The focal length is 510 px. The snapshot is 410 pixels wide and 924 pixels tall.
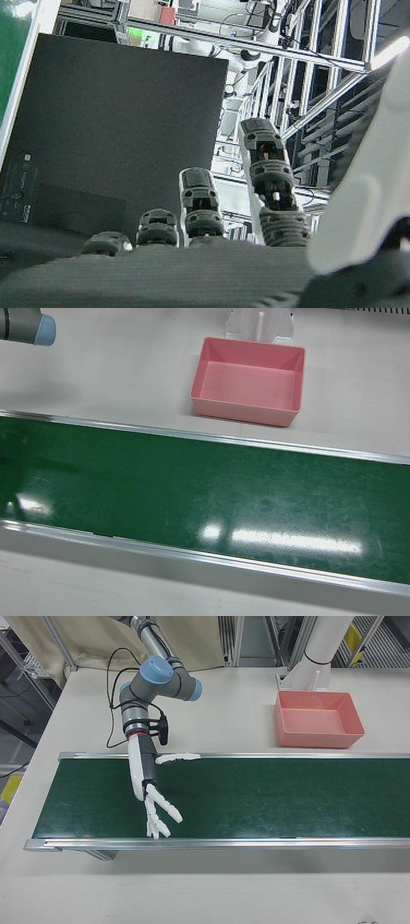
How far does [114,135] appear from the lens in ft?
2.21

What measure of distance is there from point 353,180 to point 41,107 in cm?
65.1

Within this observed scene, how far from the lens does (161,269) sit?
0.313ft

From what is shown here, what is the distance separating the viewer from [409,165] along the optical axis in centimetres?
7.5

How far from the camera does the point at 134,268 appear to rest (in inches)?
3.76

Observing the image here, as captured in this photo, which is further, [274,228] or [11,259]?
[11,259]

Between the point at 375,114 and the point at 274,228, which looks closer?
the point at 375,114

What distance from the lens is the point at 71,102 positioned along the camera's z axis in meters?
0.68

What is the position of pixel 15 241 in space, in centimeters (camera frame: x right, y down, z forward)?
(-22.3, 10.4, 59.2)

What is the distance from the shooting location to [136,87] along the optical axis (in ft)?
2.22

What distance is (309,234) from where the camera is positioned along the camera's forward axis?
0.18 meters

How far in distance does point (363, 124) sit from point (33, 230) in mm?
571

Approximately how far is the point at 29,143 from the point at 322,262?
0.65m

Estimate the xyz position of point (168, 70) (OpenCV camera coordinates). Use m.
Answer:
(-0.049, -0.113, 0.677)

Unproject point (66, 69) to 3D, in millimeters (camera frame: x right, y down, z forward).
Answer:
(-191, -117, 684)

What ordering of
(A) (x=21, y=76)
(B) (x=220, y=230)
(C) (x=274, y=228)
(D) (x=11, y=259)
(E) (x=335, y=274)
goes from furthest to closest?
(D) (x=11, y=259), (A) (x=21, y=76), (B) (x=220, y=230), (C) (x=274, y=228), (E) (x=335, y=274)

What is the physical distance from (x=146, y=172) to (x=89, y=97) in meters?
0.13

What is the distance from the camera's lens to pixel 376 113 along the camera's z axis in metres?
0.08

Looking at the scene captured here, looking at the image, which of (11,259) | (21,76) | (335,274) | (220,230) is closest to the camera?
(335,274)

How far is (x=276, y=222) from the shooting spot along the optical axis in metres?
0.19

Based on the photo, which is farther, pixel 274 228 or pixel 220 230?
pixel 220 230

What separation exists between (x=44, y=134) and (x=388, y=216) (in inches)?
25.63

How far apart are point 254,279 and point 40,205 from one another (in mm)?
625
